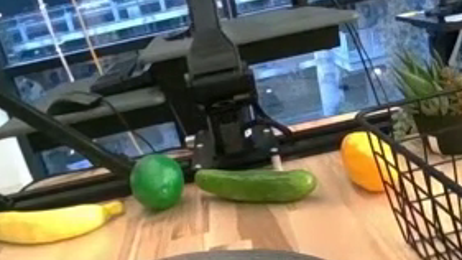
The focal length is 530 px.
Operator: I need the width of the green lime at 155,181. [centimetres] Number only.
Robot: 6.6
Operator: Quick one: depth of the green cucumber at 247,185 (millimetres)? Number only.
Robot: 633
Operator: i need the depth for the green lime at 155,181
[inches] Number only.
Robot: 25.7
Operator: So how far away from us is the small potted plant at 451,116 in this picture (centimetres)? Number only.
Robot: 62.3
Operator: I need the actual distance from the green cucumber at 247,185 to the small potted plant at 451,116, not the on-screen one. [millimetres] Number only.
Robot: 253
